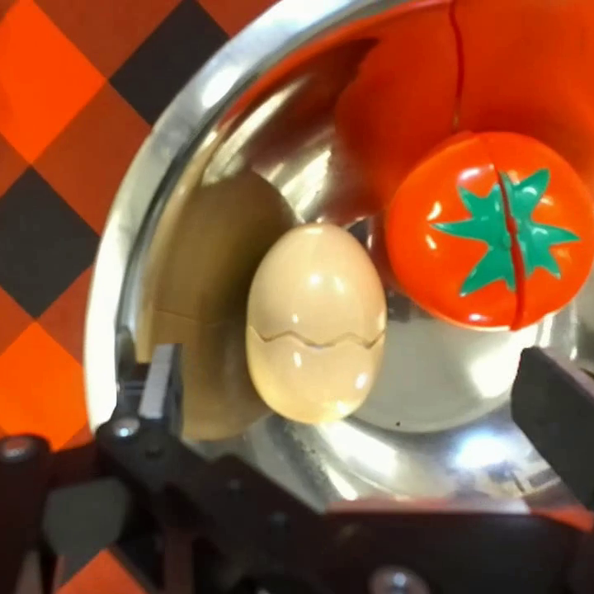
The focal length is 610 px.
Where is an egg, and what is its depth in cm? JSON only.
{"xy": [317, 312], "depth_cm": 17.4}
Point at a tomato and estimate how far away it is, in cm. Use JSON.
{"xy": [489, 215], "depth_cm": 16.3}
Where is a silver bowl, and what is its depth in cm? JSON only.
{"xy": [236, 176], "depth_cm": 16.6}
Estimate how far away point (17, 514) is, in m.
0.092
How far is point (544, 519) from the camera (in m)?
0.097
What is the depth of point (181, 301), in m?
0.172
